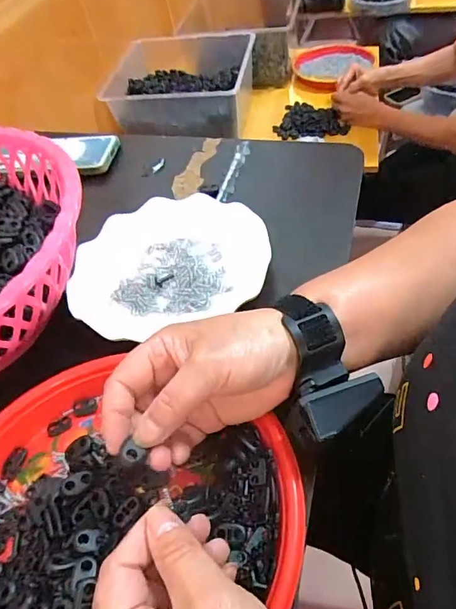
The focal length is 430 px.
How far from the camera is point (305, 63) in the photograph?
116.2cm

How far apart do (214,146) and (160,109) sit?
401mm

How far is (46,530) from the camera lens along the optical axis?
288 millimetres

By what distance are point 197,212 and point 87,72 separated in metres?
0.733

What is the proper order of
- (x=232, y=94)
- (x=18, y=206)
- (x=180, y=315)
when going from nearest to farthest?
(x=180, y=315)
(x=18, y=206)
(x=232, y=94)

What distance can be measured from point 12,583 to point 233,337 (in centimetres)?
20.4

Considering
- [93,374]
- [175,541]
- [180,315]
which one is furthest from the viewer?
[180,315]

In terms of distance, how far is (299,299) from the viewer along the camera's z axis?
0.287 meters

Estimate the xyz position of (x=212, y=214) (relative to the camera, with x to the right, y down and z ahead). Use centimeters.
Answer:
(-1.3, -9.3, 46.6)

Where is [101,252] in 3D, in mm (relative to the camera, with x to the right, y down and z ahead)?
(-121, -50, 453)

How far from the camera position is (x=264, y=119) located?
1.124 m

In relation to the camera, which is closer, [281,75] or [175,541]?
[175,541]

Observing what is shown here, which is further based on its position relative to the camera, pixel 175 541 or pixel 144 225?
pixel 144 225

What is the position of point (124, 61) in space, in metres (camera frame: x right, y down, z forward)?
(-0.229, -0.560, 1.078)

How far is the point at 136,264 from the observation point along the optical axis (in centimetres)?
45.3

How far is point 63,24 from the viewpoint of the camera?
36.46 inches

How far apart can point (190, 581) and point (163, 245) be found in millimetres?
333

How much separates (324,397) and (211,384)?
0.073 m

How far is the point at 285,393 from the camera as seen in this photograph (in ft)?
0.931

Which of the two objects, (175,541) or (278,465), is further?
(278,465)

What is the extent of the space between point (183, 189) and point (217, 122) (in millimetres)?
456

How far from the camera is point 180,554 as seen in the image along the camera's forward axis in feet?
0.655

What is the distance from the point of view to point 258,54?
3.646ft
